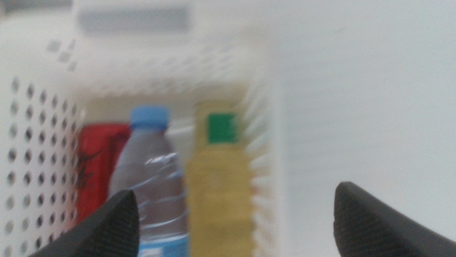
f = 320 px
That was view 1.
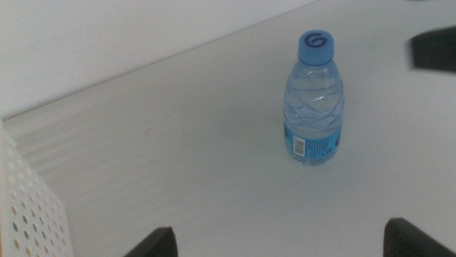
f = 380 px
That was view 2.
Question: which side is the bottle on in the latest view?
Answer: right

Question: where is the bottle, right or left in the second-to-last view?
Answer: left

